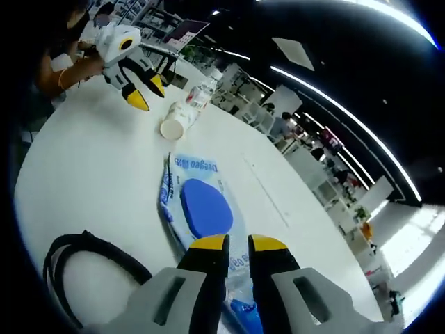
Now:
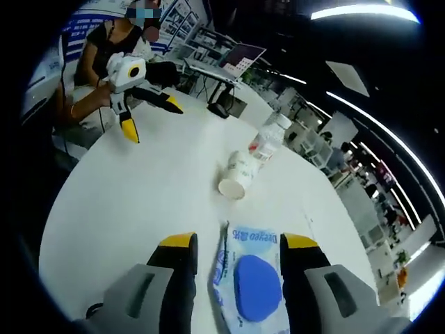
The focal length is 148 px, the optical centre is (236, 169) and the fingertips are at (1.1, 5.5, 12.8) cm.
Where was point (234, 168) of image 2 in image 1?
[172, 112]
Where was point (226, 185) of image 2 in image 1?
[166, 125]
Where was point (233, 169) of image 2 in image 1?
[172, 113]
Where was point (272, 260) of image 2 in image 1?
[216, 185]
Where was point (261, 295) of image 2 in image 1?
[212, 214]
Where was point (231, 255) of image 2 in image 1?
[175, 179]
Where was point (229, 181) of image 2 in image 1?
[169, 121]
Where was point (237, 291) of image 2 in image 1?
[186, 210]
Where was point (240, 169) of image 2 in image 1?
[178, 112]
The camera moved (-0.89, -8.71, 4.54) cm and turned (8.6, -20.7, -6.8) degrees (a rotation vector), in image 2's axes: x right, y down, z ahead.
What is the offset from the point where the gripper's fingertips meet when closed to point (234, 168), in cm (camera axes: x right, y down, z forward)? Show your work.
In image 1: (172, 112)
Lens distortion: too large to triangulate
Estimated depth ≈ 28.0 cm
Right of the camera = (x − centre x) × depth / focal length = (234 − 236) × 28.0 / 148 = -0.4 cm
Down from the camera = (y − centre y) × depth / focal length = (168 − 169) × 28.0 / 148 = -0.2 cm
Offset = (right, down, depth) − fingertips = (-0.4, -0.2, 28.0) − (1.1, 5.5, 12.8) = (-1.5, -5.7, 15.2) cm
Is that point where the fingertips would close? no
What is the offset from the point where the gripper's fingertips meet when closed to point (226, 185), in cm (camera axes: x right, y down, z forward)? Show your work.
In image 1: (166, 125)
Lens distortion: too large to triangulate
Estimated depth ≈ 27.1 cm
Right of the camera ≈ -2.0 cm
Down from the camera ≈ 2.9 cm
Offset = (right, down, depth) − fingertips = (-2.0, 2.9, 27.1) − (1.1, 5.5, 12.8) = (-3.1, -2.6, 14.3) cm
Is that point where the fingertips would close? no
